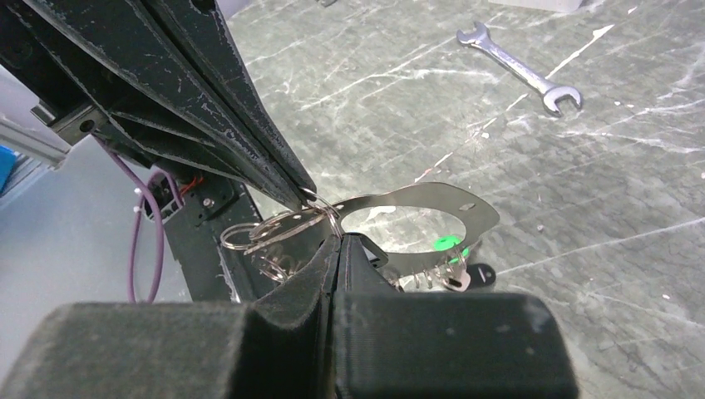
Q: How far is the point at (672, 86) from me, looking through this camera?
A: 32.9 cm.
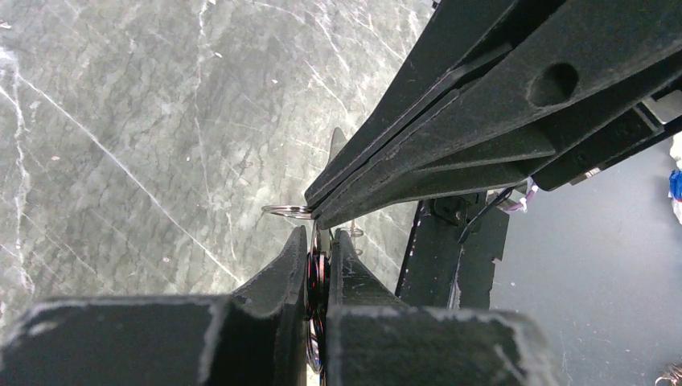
Q: How far is the point at (625, 138) from me, looking through this camera?
A: 9.5 cm.
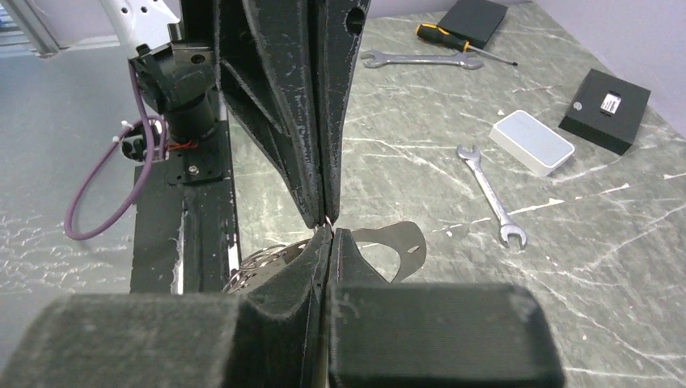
Q: How far is the point at (269, 73) from me, looking through this camera?
A: 11.9 cm.
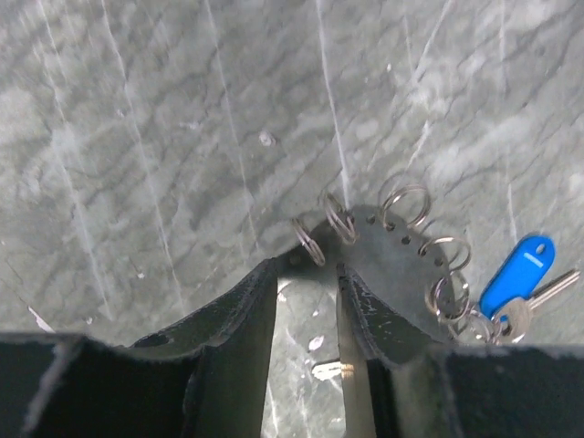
Q: How far is the point at (497, 343) from me, looking through this camera?
A: 19.3 cm.
